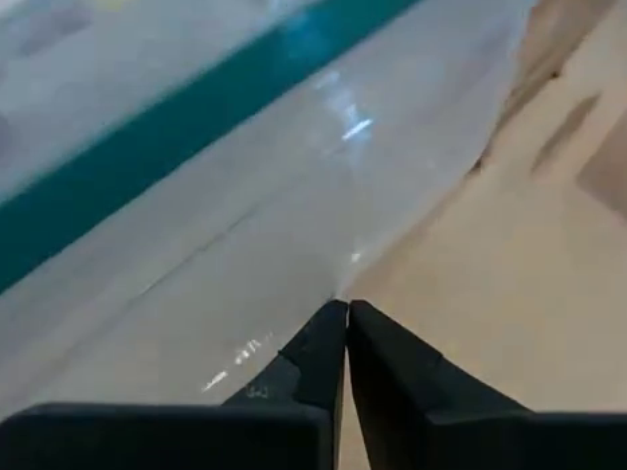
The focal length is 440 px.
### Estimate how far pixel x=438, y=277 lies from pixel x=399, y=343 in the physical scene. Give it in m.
approximately 0.156 metres

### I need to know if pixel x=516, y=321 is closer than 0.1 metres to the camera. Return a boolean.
false

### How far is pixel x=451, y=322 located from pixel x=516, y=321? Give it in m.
approximately 0.034 metres

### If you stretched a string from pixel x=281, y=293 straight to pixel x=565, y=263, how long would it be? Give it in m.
approximately 0.157 metres

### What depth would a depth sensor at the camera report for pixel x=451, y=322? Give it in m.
approximately 0.218 metres

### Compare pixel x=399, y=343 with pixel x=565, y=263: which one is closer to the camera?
pixel x=399, y=343

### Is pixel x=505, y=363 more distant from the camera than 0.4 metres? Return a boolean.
false

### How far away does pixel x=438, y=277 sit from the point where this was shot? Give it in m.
approximately 0.228 metres

